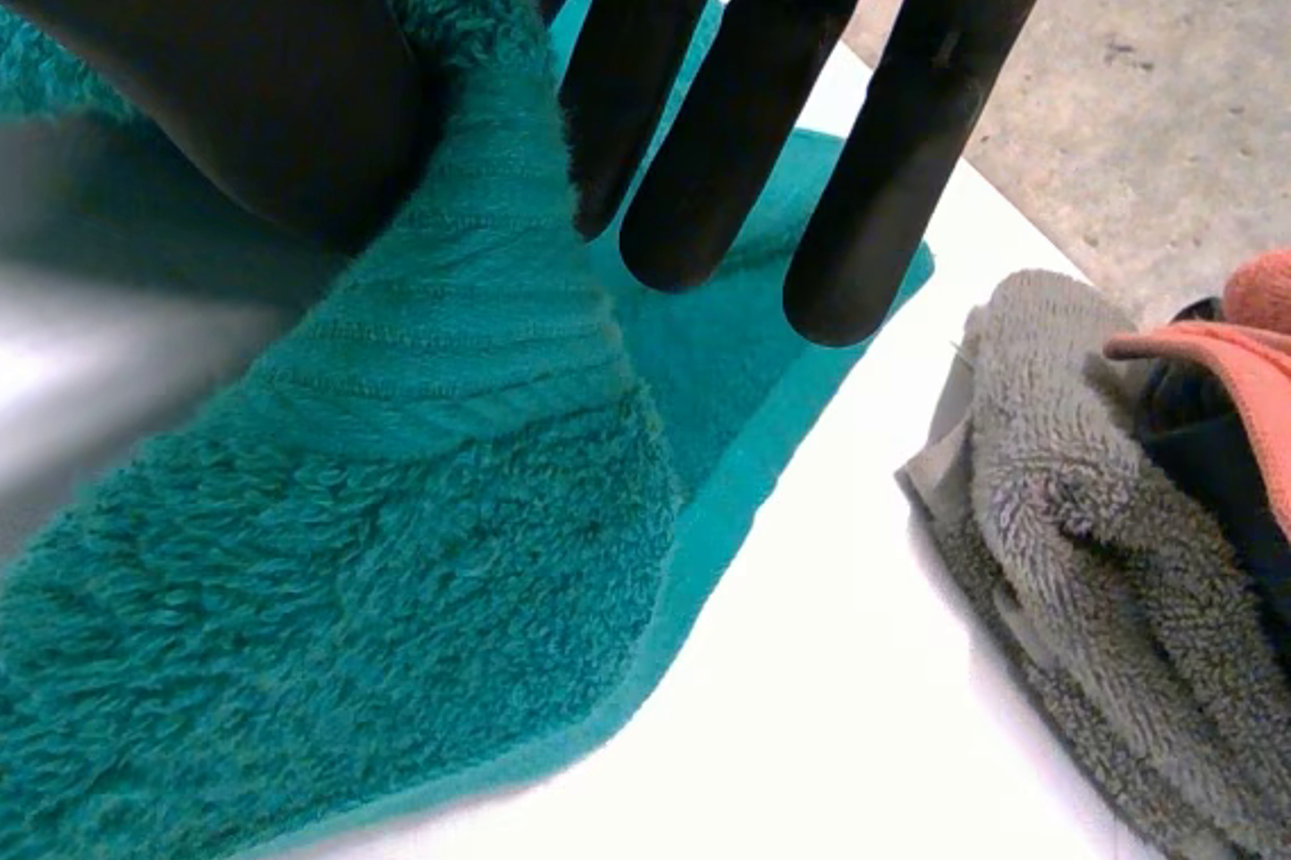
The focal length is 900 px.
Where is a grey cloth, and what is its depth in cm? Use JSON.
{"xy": [1101, 577], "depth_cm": 21.4}
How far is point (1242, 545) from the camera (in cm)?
20.0
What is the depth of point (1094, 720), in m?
0.22
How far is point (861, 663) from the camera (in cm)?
21.1
